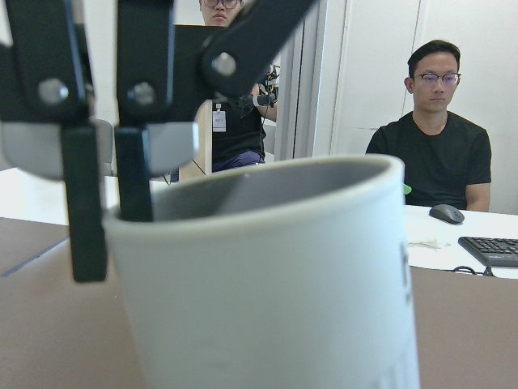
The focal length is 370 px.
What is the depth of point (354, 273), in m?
0.096
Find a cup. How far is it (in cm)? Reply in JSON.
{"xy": [265, 279], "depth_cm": 8.9}
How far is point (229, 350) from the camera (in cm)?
9.4
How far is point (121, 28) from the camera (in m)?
0.097
